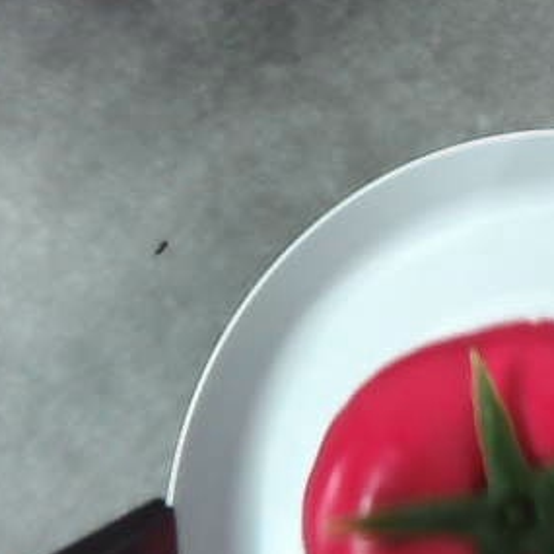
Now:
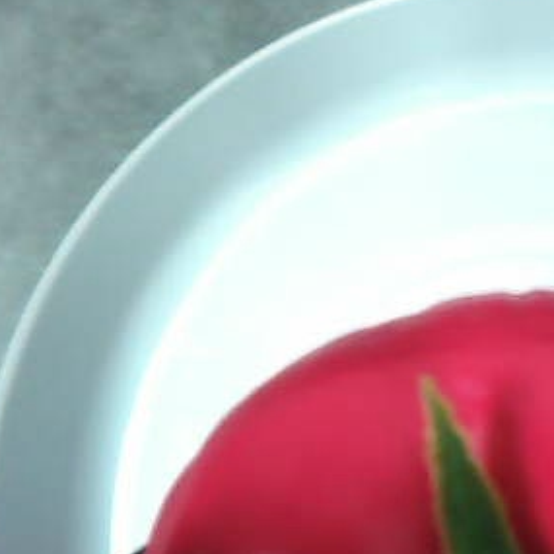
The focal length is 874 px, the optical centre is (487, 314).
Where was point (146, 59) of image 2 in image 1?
[288, 183]
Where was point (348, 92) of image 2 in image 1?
[433, 203]
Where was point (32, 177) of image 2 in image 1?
[203, 264]
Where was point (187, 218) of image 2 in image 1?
[321, 287]
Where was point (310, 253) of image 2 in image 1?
[403, 310]
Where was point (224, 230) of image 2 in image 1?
[345, 295]
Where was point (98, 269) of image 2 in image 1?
[261, 320]
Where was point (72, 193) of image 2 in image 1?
[233, 274]
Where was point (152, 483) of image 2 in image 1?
[289, 470]
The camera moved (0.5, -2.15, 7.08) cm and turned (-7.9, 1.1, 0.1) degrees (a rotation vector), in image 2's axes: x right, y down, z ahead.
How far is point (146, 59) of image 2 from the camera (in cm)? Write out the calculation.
In image 1: (288, 183)
Lens distortion: small
With the camera's turn undone = (288, 183) rotated by (7.9, -1.1, -0.1) degrees = (263, 56)
Disparity in x = 263 - 146 = 117 px
Pixels from centre = 263 - 487 = -224 px
Depth = (focal length · move right - pixels from centre · move ahead) / disparity = (874 · 0.5 - (-224) · 7.08) / 117 = (437 - (-1585.92)) / 117 = 2022.92 / 117 = 17.3 cm
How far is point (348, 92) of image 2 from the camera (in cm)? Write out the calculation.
In image 1: (433, 203)
Lens distortion: small
With the camera's turn undone = (433, 203) rotated by (7.9, -1.1, -0.1) degrees = (414, 77)
Disparity in x = 414 - 348 = 66 px
Pixels from centre = 414 - 487 = -73 px
Depth = (focal length · move right - pixels from centre · move ahead) / disparity = (874 · 0.5 - (-73) · 7.08) / 66 = (437 - (-516.84)) / 66 = 953.84 / 66 = 14.5 cm
